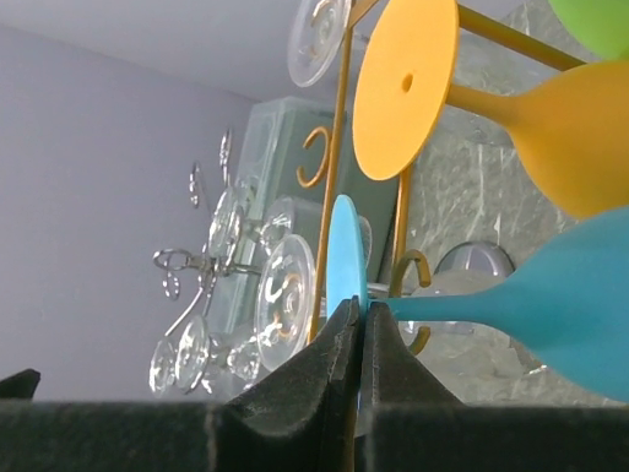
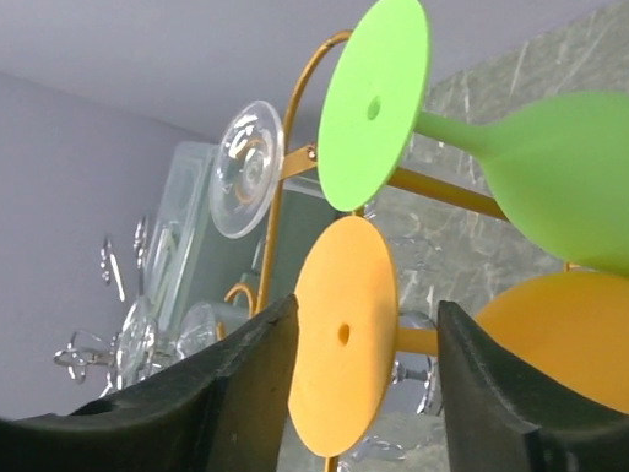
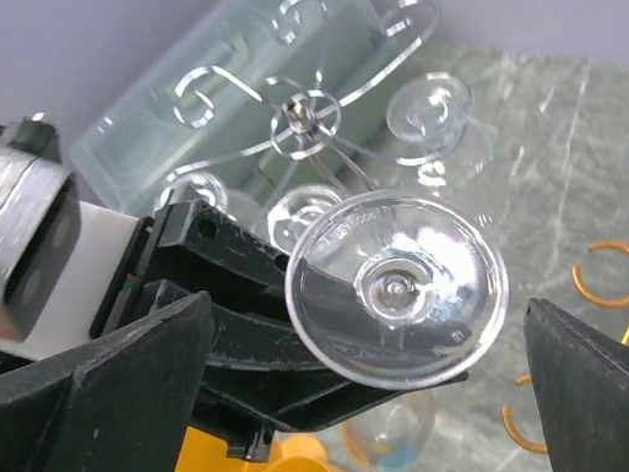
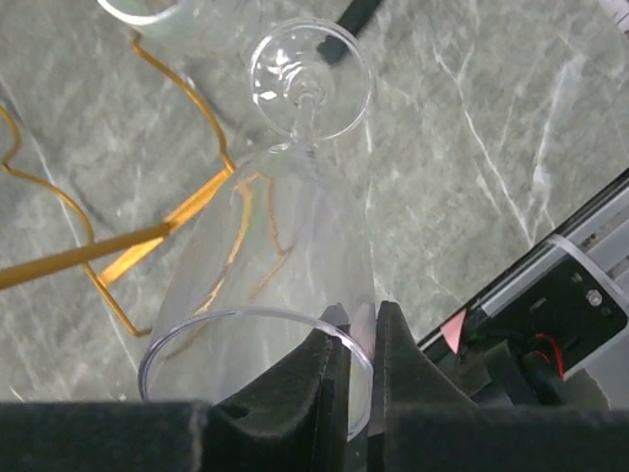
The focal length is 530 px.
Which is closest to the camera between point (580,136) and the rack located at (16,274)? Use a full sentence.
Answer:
Looking at point (580,136) and the rack located at (16,274), what sits nearer the lens is the rack located at (16,274).
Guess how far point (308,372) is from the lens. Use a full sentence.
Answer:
From where the picture was taken, point (308,372) is about 9.1 cm away.
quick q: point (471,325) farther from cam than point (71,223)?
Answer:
no
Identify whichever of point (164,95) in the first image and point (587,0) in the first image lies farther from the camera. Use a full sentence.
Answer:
Of point (164,95) in the first image and point (587,0) in the first image, the more distant from the viewpoint is point (164,95) in the first image.
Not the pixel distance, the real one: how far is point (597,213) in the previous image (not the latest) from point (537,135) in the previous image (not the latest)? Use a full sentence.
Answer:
Measured in 3D, the distance from point (597,213) in the previous image (not the latest) to point (537,135) in the previous image (not the latest) is 14.2 cm.
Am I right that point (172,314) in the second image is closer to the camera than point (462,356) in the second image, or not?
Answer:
no
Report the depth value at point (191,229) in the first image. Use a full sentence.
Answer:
The z-distance from the camera to point (191,229) in the first image is 101.8 cm.
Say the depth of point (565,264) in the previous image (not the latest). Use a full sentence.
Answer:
The depth of point (565,264) in the previous image (not the latest) is 57.8 cm.
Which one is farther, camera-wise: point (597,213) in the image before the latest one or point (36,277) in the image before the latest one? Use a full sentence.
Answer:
Of point (597,213) in the image before the latest one and point (36,277) in the image before the latest one, the one sitting further away is point (597,213) in the image before the latest one.
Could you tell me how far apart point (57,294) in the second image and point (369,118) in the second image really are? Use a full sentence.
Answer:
distance from point (57,294) in the second image to point (369,118) in the second image is roughly 85.9 cm
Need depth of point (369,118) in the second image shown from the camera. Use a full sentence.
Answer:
From the lens, point (369,118) in the second image shown is about 18.7 cm away.
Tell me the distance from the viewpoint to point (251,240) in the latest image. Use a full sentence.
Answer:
The camera sees point (251,240) in the latest image at a depth of 13.7 cm.
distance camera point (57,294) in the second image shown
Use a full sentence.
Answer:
Point (57,294) in the second image shown lies at roughly 91.8 cm from the camera.
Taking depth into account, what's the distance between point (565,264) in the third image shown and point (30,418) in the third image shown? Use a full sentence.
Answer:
Between point (565,264) in the third image shown and point (30,418) in the third image shown, the distance is 59.6 cm.
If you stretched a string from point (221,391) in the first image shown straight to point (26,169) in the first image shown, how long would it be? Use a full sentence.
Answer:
The estimated distance from point (26,169) in the first image shown to point (221,391) in the first image shown is 67.1 cm.
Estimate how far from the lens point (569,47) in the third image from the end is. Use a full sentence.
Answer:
Point (569,47) in the third image from the end has a depth from the camera of 52.2 cm.
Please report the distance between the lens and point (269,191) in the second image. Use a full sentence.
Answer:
The distance from the camera to point (269,191) in the second image is 25.0 cm.
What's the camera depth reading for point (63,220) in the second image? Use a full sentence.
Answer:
Point (63,220) in the second image is at a depth of 93.3 cm.
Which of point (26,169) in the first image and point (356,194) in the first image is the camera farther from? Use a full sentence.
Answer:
Comparing point (356,194) in the first image and point (26,169) in the first image, the more distant object is point (26,169) in the first image.
